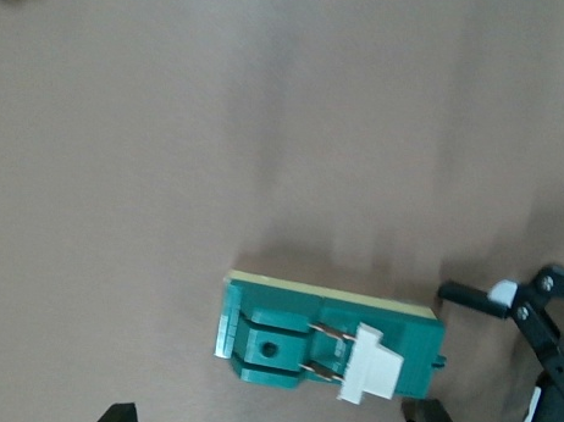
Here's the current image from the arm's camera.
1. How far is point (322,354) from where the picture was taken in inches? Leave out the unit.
9.4
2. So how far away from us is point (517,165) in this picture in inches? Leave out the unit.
10.0
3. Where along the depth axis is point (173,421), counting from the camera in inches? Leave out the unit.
11.4
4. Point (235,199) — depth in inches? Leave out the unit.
10.4
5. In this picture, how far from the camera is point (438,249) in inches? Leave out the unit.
10.4
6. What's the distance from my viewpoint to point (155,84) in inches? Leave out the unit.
10.1
